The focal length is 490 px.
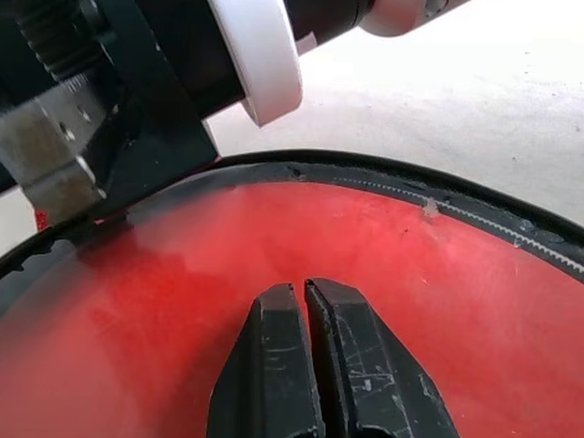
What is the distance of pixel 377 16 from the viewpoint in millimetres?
100

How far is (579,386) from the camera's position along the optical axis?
0.098 m

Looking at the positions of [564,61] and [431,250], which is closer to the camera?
[431,250]

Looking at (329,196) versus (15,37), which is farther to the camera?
(329,196)

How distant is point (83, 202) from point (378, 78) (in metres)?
0.171

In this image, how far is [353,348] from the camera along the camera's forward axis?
0.072 m

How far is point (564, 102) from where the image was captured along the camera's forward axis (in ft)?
0.648

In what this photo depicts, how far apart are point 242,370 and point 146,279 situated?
5.4 cm

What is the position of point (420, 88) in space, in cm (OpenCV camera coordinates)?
(5.2, -5.3, 20.8)

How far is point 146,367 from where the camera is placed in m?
0.101

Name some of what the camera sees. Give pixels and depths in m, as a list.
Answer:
- zip track (501, 222): 0.128 m

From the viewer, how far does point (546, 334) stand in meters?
0.106

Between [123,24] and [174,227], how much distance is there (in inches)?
2.48

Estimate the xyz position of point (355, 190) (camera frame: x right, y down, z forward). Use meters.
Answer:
(0.017, -0.008, 0.138)

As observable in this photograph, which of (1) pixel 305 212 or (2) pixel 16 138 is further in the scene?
(1) pixel 305 212

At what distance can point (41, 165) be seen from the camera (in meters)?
0.064

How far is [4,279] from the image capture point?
0.382 ft

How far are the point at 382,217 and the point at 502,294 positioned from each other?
3.4 centimetres
